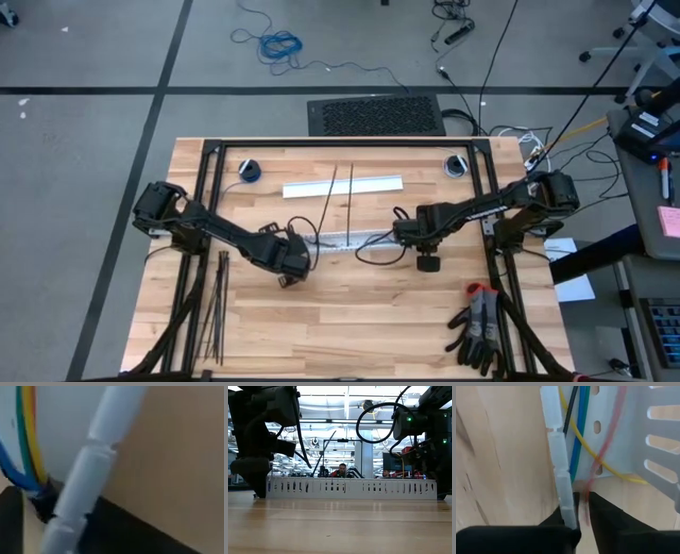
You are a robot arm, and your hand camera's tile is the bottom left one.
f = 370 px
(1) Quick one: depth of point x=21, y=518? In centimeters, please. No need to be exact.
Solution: 8
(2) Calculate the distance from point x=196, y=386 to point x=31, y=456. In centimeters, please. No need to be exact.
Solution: 5
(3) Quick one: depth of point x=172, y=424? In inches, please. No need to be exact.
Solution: 4
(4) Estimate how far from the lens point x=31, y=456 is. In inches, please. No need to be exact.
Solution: 4
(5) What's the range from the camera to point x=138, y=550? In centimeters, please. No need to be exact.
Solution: 7
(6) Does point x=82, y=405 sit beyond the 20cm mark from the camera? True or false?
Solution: false
